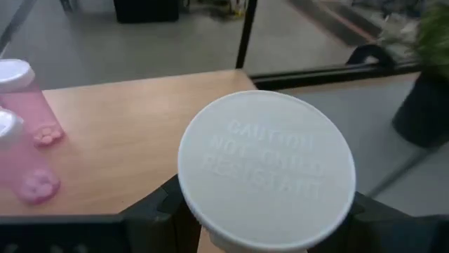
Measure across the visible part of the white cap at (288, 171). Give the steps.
Real size ≈ 5.0 cm
Opposite edges: (178, 171), (355, 171)
Size in pixels = 355 - 178 = 177 px
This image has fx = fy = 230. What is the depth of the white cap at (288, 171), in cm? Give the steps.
Depth = focal length · real size / size in pixels = 230 · 5.0 / 177 = 6.5 cm
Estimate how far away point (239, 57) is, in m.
0.276
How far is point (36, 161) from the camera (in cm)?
14.4
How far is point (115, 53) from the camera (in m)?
1.792
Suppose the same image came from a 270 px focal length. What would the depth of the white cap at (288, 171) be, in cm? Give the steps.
Depth = focal length · real size / size in pixels = 270 · 5.0 / 177 = 7.6 cm
